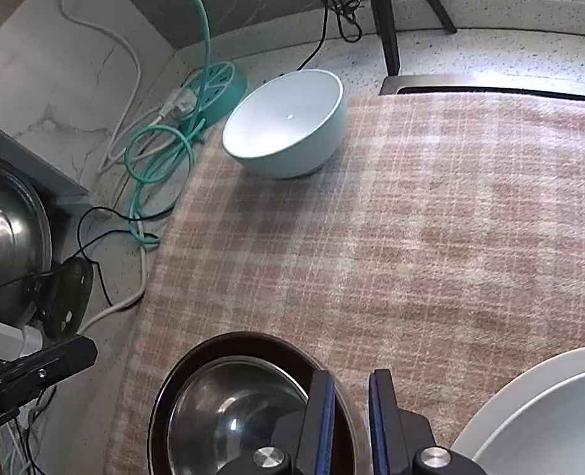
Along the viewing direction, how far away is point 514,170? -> 25.5 cm
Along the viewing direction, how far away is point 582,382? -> 13.6 cm
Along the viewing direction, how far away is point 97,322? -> 46.2 cm
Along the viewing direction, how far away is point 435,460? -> 6.9 cm
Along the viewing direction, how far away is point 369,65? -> 43.3 cm
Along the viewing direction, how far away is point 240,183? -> 38.5 cm
